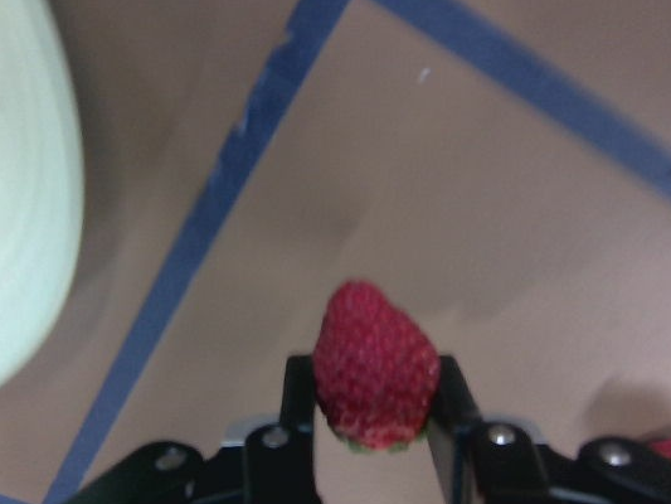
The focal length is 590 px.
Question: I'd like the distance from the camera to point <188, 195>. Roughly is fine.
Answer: ~164 mm.

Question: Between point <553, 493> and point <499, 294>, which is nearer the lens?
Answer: Point <553, 493>.

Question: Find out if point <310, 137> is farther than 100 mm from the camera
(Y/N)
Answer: Y.

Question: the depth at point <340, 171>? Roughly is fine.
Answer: ~159 mm.

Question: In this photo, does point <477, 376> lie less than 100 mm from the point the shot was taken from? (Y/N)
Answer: N.

